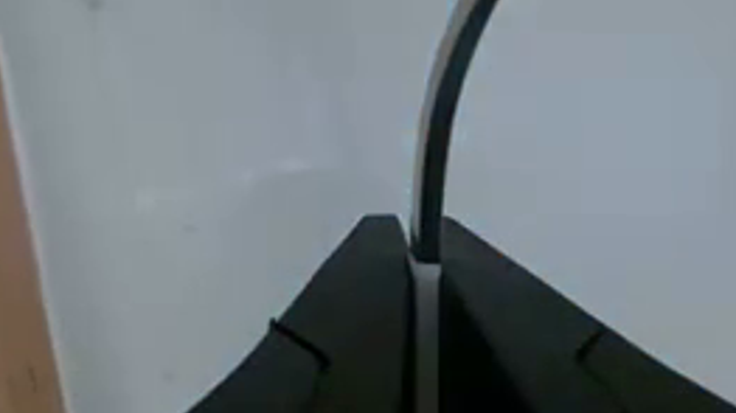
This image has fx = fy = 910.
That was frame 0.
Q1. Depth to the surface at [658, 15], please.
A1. It's roughly 17.3 cm from the lens.

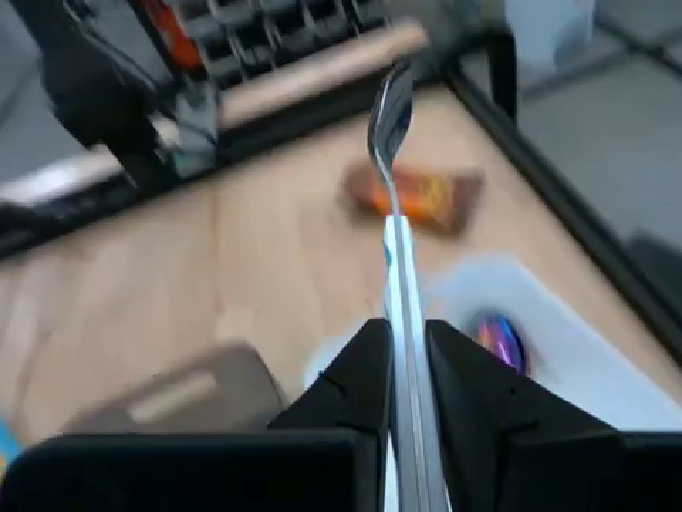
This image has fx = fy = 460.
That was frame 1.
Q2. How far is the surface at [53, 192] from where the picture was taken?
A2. Its depth is about 61.4 cm.

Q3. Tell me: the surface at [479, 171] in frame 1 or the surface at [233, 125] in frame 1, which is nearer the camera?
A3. the surface at [479, 171] in frame 1

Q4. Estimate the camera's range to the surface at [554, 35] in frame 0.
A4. I'd say 17.0 cm.

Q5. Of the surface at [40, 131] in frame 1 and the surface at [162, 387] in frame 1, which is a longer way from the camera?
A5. It would be the surface at [40, 131] in frame 1.

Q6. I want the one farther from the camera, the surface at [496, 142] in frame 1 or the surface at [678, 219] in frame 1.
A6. The more distant is the surface at [678, 219] in frame 1.

